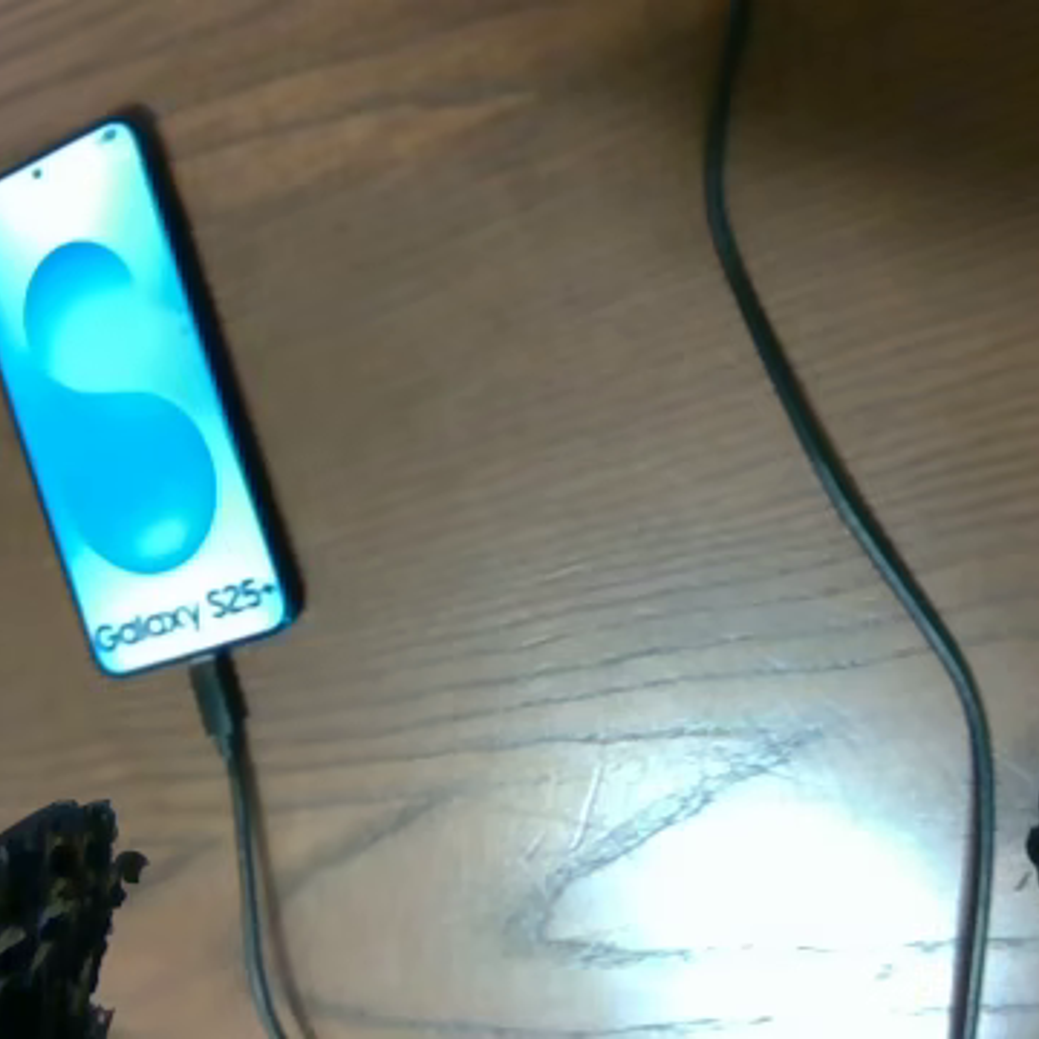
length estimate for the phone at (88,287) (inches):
6
